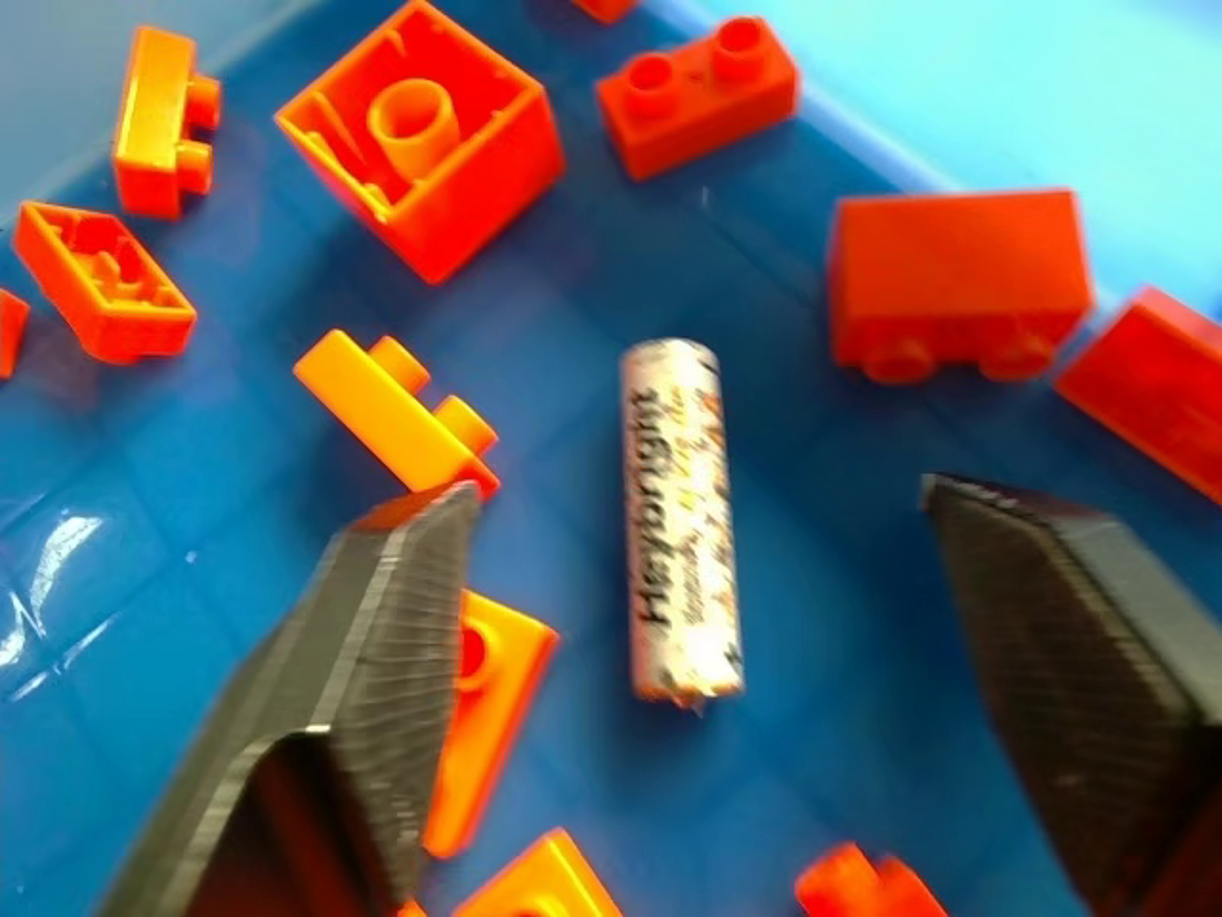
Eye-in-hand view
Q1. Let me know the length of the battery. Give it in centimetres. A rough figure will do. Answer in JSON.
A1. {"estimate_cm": 5}

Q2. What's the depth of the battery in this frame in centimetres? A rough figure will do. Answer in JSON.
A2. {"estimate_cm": 10}

